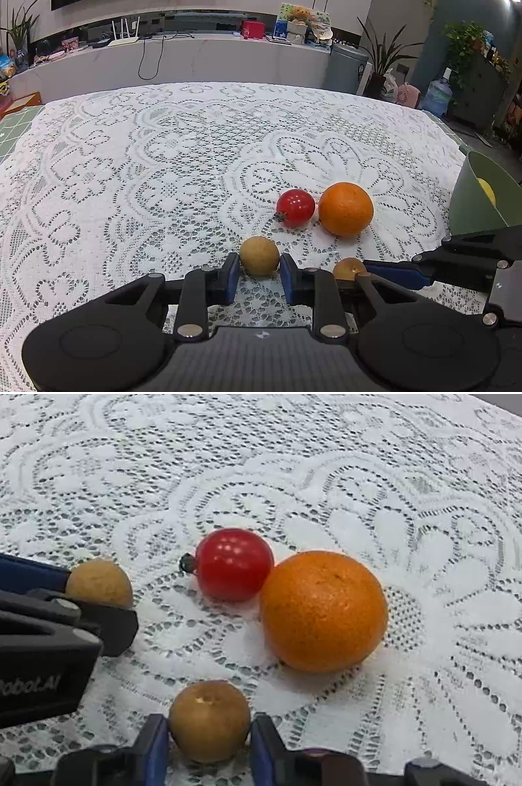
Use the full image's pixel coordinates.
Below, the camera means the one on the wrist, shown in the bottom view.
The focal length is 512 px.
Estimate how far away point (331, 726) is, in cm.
18.1
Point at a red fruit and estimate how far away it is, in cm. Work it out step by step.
Location: (234, 563)
Edges: (202, 593), (262, 538)
Span in pixels = √((262 - 202)² + (593 - 538)²) = 81 px
Actual span ≈ 3.2 cm
Depth = focal length · actual span / span in pixels = 512 · 3.2 / 81 = 20.2 cm
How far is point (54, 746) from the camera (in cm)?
16.6
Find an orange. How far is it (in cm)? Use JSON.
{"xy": [322, 610], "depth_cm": 17.2}
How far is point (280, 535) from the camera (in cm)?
24.4
